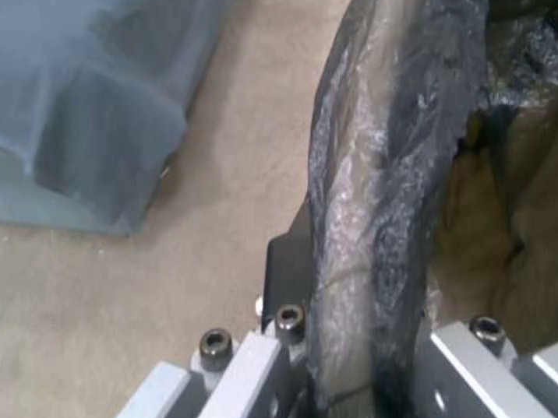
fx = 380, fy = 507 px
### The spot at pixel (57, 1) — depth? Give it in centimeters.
Approximately 47.1 centimetres.

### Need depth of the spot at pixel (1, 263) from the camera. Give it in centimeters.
64.6 centimetres.

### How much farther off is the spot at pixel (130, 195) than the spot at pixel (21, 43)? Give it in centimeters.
Around 13.4 centimetres, I think.

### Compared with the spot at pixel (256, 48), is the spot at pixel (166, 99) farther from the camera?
no

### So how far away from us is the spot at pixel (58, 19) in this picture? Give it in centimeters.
Close to 44.8 centimetres.

